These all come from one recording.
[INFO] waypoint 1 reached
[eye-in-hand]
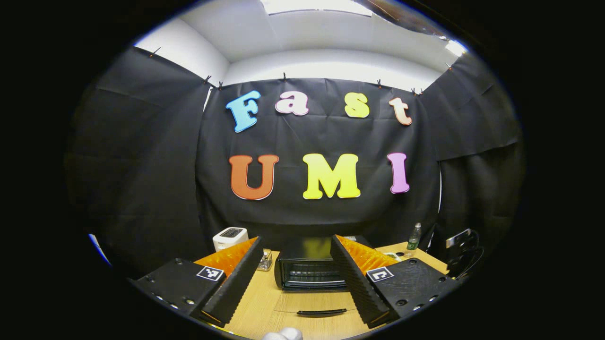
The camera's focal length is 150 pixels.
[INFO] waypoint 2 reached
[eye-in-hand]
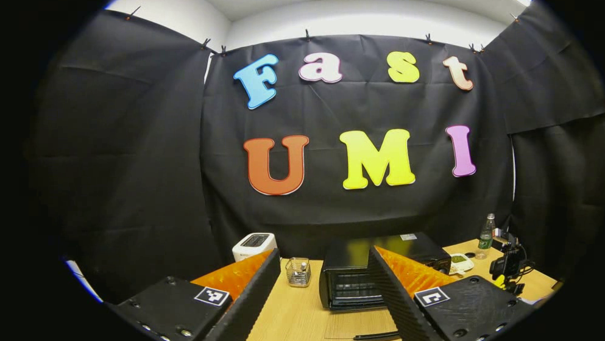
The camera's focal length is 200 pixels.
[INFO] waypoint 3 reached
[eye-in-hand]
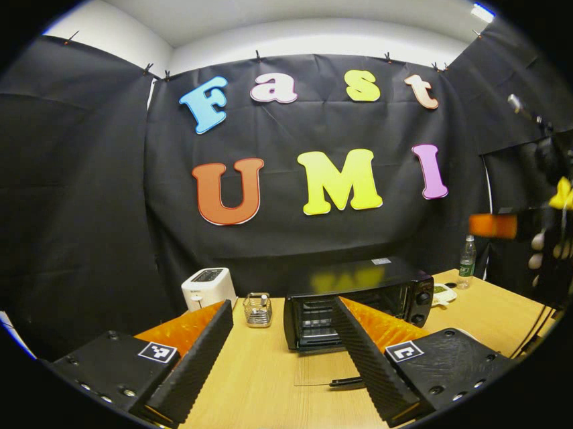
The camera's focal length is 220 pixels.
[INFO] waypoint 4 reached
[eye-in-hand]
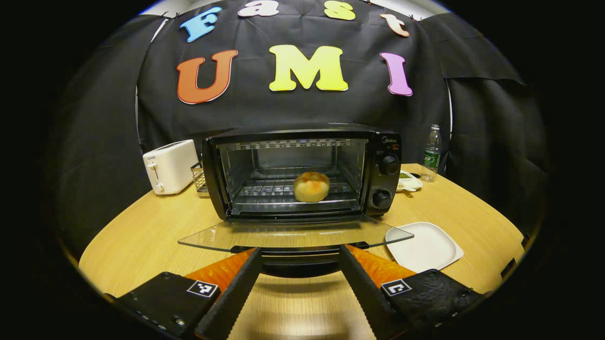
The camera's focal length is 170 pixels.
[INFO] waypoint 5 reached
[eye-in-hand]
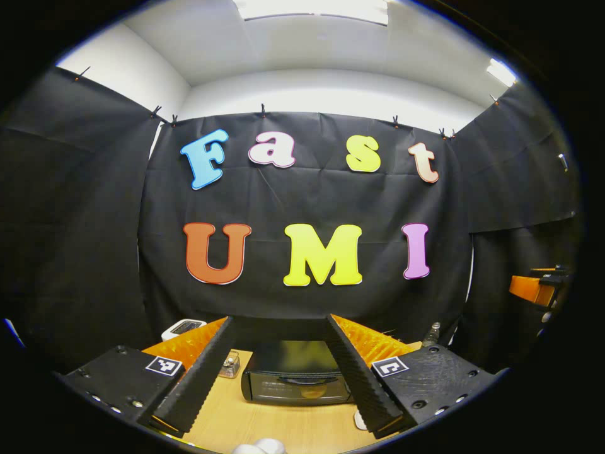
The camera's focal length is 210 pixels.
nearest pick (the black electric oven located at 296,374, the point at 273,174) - the black electric oven located at 296,374
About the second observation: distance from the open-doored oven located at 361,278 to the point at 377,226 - 32 cm
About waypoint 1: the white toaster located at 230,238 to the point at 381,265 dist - 62 cm
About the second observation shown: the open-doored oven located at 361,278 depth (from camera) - 49 cm
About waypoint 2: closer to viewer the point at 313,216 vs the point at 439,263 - the point at 439,263
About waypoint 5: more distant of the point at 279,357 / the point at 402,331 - the point at 402,331
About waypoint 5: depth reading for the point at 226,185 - 81 cm
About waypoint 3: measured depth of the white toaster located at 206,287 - 53 cm
